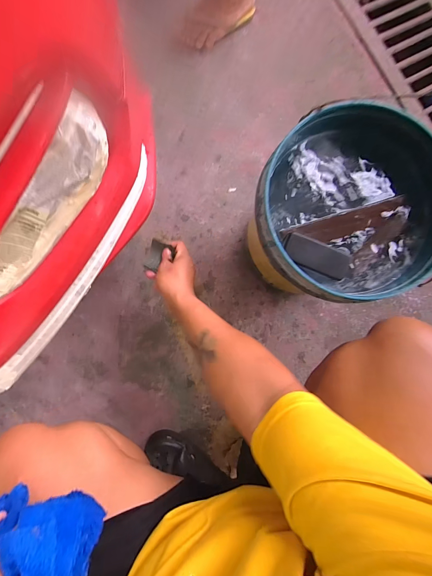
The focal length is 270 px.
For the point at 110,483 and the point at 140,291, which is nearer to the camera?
the point at 110,483

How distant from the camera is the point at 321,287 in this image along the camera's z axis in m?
0.396

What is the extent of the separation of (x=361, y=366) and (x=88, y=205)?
0.462 meters

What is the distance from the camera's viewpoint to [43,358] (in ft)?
2.201

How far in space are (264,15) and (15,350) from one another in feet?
3.485

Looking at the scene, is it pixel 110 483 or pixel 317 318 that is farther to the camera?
pixel 317 318

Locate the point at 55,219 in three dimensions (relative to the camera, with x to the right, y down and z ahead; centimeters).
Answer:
(-23.5, -10.0, 39.7)

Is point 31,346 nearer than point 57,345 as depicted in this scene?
Yes

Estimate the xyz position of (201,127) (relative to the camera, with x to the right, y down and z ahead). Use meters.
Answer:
(-0.039, -0.441, 0.744)

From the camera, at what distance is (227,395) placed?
350 millimetres

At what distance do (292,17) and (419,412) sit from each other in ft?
3.453

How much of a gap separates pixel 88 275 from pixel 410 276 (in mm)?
555

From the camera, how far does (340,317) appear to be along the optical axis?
73.9cm

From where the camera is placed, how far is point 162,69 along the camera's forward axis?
0.726m

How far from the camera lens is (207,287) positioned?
0.709 metres

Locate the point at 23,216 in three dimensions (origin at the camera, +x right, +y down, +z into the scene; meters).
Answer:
(-0.248, -0.092, 0.348)

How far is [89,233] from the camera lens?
447 mm

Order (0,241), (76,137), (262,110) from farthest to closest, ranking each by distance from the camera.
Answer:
(262,110) → (0,241) → (76,137)

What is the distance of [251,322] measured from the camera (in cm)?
71.3

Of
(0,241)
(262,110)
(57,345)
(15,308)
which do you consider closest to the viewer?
(0,241)

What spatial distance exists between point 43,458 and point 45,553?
12.7 cm

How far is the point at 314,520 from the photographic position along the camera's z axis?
8.02 inches

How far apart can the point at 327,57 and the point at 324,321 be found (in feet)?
2.545
